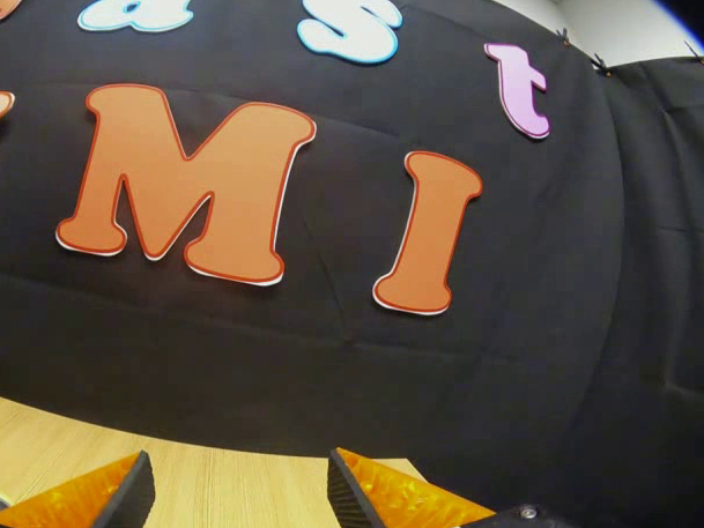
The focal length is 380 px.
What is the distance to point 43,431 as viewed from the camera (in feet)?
1.316

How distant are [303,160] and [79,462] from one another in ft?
2.102

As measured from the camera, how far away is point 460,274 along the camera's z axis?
0.656m

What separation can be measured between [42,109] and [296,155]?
429 mm

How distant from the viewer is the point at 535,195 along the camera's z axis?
0.693 metres

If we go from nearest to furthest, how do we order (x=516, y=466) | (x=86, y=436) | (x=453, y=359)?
(x=86, y=436) → (x=453, y=359) → (x=516, y=466)

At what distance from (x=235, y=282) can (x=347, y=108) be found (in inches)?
14.19

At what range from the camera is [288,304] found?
56.5cm

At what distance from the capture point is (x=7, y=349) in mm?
416

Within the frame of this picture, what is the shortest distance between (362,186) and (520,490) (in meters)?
1.121

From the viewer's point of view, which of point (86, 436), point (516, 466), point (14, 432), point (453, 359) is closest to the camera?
point (14, 432)

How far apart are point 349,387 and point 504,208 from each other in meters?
0.474

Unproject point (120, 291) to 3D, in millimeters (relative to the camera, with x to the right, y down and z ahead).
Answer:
(-345, 44, 479)

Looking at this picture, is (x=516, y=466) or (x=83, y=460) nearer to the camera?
(x=83, y=460)

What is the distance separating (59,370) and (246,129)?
0.554 metres

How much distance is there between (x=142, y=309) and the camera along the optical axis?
494 mm

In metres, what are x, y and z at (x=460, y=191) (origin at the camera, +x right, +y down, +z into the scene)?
(0.198, -0.144, 0.629)

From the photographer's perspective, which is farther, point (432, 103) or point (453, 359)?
point (453, 359)

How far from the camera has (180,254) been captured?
49.9cm

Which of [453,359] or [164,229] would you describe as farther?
[453,359]

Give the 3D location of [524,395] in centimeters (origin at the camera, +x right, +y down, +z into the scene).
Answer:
(43.8, 33.0, 77.5)

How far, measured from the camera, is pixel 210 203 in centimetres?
49.8

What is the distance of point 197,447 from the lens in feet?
1.838
